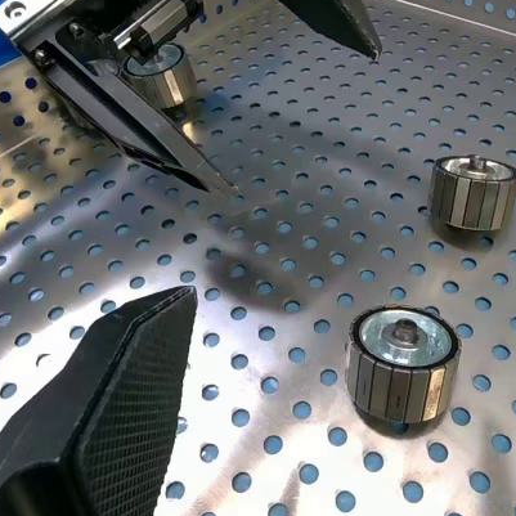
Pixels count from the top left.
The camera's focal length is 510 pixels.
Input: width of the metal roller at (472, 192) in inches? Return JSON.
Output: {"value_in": 1.3}
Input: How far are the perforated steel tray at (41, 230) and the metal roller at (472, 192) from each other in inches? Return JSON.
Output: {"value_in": 7.6}
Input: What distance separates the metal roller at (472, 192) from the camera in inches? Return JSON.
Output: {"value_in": 7.8}
